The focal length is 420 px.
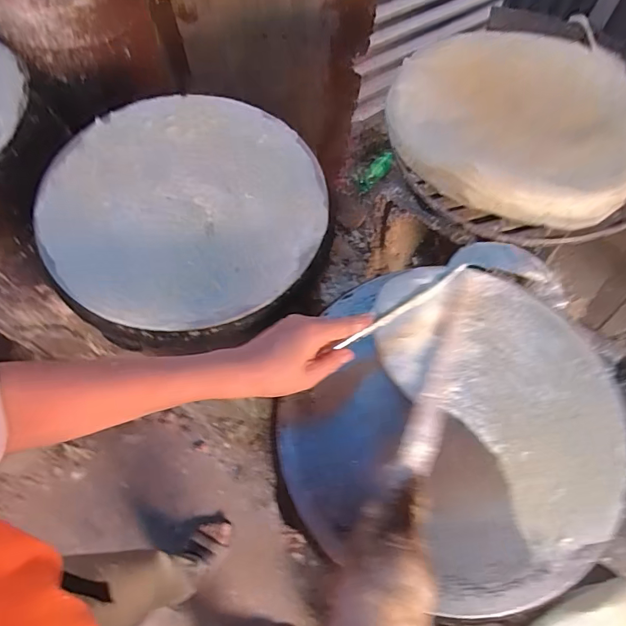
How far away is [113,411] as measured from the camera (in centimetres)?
35.0

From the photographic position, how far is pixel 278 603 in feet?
3.48

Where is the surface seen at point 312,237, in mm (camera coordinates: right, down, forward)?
(2, -92, 580)

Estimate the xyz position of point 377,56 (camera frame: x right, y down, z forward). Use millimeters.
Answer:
(223, -830, 1541)

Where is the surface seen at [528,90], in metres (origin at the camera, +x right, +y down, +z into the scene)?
(0.311, -0.309, 0.642)

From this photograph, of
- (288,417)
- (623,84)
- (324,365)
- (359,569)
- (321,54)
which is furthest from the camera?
(321,54)

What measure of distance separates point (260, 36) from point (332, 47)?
0.606 feet

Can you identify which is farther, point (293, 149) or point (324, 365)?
point (293, 149)

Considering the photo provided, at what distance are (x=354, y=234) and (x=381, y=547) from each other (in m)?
1.31

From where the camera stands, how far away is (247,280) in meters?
0.54

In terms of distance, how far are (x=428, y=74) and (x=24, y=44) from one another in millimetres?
727

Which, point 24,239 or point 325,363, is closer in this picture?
point 325,363

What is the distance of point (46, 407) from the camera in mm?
333

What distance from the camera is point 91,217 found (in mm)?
588

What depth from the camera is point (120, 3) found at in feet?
2.85

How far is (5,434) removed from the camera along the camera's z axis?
1.057ft

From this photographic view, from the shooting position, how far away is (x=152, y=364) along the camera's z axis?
369 millimetres

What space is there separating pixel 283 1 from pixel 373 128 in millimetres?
711

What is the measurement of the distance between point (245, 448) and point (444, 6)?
1.65m

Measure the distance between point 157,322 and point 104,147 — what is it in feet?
0.96

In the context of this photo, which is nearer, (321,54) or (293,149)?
(293,149)

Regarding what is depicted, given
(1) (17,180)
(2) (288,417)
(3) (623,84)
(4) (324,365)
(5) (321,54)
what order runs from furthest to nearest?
(5) (321,54) > (1) (17,180) > (3) (623,84) > (2) (288,417) > (4) (324,365)

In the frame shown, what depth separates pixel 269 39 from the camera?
3.899 ft
